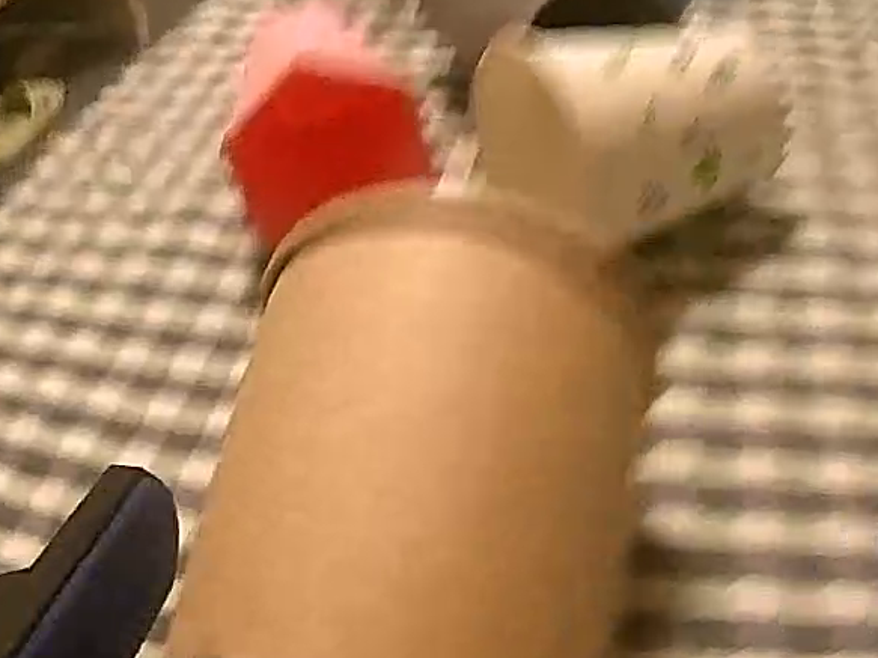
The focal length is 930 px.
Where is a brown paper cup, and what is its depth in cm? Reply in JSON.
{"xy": [404, 586], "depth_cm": 12.0}
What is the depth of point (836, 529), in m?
0.20
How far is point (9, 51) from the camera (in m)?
1.66
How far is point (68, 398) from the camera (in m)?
0.25
